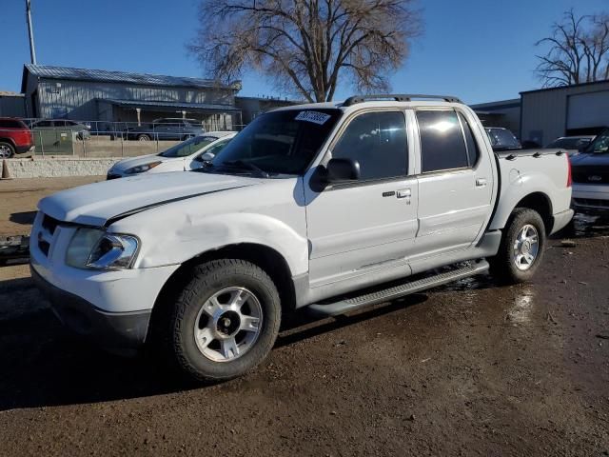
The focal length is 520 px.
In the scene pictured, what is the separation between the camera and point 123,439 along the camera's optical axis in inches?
114

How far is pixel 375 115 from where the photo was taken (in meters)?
4.27

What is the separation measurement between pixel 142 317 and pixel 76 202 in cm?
99

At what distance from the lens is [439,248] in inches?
185

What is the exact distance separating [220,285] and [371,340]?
1540 millimetres

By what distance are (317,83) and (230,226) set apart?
1467 inches

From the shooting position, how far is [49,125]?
96.8ft

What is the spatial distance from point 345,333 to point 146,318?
188cm

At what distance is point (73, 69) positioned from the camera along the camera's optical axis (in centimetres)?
4522

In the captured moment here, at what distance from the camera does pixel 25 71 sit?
157ft

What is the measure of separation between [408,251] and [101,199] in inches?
98.4

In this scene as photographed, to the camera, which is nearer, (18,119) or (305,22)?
(18,119)

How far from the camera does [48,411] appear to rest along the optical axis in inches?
125

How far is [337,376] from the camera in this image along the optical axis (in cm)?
363

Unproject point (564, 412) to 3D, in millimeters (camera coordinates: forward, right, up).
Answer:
(3131, 1580, -1118)

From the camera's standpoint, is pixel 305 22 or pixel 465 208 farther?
pixel 305 22

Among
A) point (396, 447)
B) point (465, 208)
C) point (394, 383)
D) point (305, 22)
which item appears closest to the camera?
point (396, 447)

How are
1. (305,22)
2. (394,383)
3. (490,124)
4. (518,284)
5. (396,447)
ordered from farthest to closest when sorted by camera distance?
1. (490,124)
2. (305,22)
3. (518,284)
4. (394,383)
5. (396,447)

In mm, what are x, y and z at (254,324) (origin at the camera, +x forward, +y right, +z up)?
(3555, -344, -659)

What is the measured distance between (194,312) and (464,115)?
10.9 feet

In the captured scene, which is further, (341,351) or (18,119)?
(18,119)

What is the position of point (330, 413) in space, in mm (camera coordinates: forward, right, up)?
(3148, 160, -1130)

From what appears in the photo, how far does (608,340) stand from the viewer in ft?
13.8
